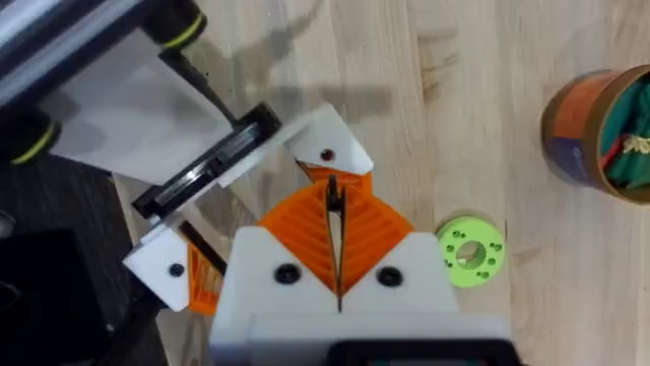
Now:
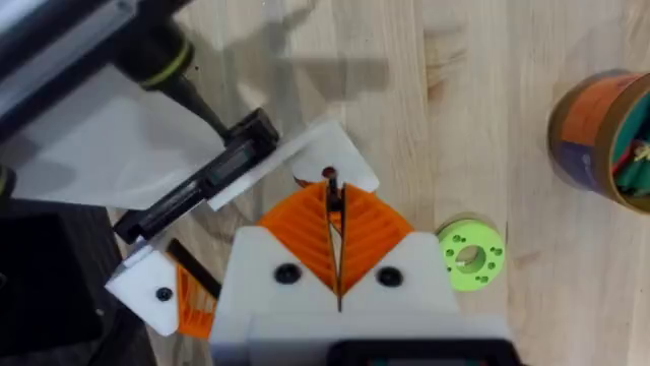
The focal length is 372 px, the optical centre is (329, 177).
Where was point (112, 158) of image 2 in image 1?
[135, 126]
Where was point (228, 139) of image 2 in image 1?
[235, 124]
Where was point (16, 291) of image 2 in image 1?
[29, 307]
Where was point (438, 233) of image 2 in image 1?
[437, 230]
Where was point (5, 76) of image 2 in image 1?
[63, 30]
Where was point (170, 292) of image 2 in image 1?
[182, 268]
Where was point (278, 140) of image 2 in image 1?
[280, 124]
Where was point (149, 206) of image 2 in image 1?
[165, 182]
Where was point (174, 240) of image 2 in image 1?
[185, 222]
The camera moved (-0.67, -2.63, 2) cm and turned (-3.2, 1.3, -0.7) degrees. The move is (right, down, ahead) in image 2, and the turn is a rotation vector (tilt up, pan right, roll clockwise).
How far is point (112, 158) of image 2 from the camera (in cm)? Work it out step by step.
Same point in image 1: (135, 126)
Lens distortion: small
With the camera's turn undone = (135, 126) rotated by (3.2, -1.3, 0.7) degrees = (123, 101)
Shift in y = 101 − 158 = -57 px
Pixels from centre = 101 − 177 = -76 px
Depth = (focal length × move down − pixels from centre × move ahead) / shift = (372 × (-2.63) − (-76) × 2) / (-57) = (-978.36 − (-152)) / (-57) = -826.36 / (-57) = 14.5 cm
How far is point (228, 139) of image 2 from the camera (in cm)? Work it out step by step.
Same point in image 1: (235, 124)
Lens distortion: small
With the camera's turn undone = (235, 124) rotated by (3.2, -1.3, 0.7) degrees = (226, 101)
Shift in y = 101 − 139 = -38 px
Pixels from centre = 101 − 177 = -76 px
Depth = (focal length × move down − pixels from centre × move ahead) / shift = (372 × (-2.63) − (-76) × 2) / (-38) = (-978.36 − (-152)) / (-38) = -826.36 / (-38) = 21.7 cm
